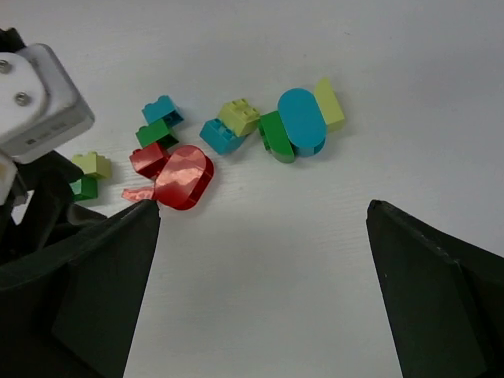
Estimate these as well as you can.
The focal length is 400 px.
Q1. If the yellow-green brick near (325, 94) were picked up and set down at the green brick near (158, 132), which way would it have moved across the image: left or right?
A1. left

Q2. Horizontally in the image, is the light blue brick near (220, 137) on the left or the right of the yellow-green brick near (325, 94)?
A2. left

